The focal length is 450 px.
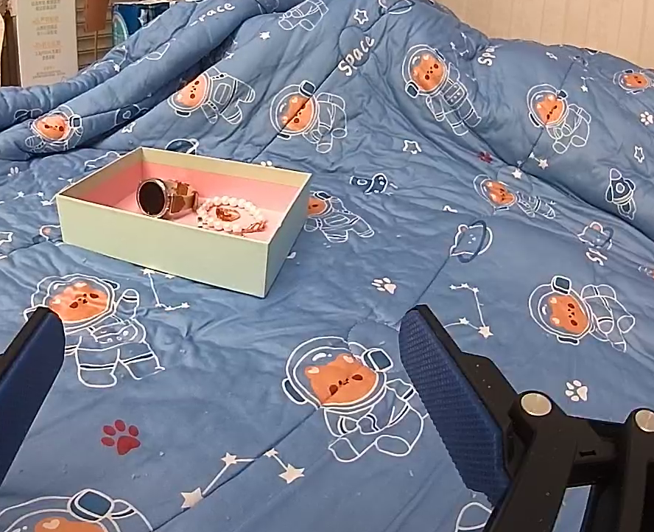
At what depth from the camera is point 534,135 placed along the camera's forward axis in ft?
1.840

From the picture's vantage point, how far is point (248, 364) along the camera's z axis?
11.39 inches

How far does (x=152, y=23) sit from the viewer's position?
2.002ft

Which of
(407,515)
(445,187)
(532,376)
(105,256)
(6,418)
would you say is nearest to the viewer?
(6,418)

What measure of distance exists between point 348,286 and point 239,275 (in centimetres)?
9.4

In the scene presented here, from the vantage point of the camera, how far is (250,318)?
12.84 inches

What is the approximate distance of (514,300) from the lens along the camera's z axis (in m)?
0.385

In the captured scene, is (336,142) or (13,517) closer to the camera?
(13,517)

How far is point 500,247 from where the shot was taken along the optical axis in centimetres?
43.4

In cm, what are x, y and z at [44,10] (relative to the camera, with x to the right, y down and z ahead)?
(-48.6, -44.1, 58.7)

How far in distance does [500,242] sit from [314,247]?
0.190 m

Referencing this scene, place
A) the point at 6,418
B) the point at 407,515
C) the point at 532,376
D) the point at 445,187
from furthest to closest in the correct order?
the point at 445,187 > the point at 532,376 > the point at 407,515 > the point at 6,418

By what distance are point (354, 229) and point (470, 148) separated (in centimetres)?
25.7

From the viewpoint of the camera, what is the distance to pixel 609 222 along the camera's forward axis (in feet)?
1.724

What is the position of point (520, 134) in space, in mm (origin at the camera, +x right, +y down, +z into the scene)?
(274, -165, 568)

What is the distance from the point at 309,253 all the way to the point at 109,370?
210mm

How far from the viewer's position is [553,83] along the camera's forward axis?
567 millimetres

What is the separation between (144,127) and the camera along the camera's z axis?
0.544 m

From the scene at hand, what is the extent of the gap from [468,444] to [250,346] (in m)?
0.232

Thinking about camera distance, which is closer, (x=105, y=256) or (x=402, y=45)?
(x=105, y=256)

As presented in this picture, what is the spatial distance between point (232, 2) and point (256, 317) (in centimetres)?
52.5

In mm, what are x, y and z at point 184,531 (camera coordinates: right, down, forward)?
(-58, 129, 182)

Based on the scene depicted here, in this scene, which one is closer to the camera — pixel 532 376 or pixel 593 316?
pixel 532 376
